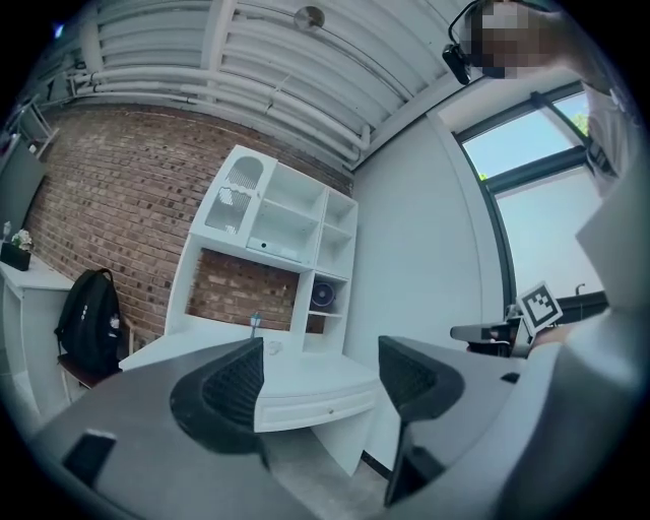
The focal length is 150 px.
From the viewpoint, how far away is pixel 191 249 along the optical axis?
0.681m

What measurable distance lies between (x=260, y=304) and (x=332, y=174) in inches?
63.11

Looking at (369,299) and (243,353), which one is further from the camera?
(369,299)

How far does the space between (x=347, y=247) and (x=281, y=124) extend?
148.3 centimetres

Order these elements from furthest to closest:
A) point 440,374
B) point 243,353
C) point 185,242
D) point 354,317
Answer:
point 354,317 → point 185,242 → point 243,353 → point 440,374

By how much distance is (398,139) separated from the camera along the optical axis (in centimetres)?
124.9

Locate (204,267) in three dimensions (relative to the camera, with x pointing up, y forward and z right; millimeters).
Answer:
(-47, 891, -834)

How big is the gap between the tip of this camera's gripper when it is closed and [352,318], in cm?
120.4

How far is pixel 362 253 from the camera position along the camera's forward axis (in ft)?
4.444

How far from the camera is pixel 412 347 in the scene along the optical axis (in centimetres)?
6.4

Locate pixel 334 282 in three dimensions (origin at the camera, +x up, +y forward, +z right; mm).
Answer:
(-174, 1188, 66)

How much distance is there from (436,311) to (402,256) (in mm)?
416

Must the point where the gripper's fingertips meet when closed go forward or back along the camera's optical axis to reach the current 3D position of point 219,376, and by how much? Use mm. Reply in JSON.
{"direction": "back", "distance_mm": 65}

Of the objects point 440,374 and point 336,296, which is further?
point 336,296

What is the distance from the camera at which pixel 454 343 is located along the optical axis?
0.559 metres

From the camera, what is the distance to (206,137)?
38.16 inches

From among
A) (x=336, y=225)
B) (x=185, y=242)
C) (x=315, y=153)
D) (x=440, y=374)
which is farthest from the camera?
(x=315, y=153)

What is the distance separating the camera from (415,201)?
972 millimetres

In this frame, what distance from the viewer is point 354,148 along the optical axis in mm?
1501

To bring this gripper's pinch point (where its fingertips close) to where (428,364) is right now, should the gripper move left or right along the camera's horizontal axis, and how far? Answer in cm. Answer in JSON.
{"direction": "right", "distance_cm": 3.2}

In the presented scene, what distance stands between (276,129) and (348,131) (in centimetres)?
74.9

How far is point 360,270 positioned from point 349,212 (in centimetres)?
52.5

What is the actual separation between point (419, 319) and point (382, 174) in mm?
1353

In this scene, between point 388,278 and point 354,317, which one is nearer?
point 388,278

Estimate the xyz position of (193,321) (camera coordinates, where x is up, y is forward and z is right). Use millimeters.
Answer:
(-374, 732, -816)

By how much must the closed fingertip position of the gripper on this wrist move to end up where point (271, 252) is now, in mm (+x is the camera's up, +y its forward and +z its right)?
(101, 736, -320)

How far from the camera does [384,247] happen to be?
3.735ft
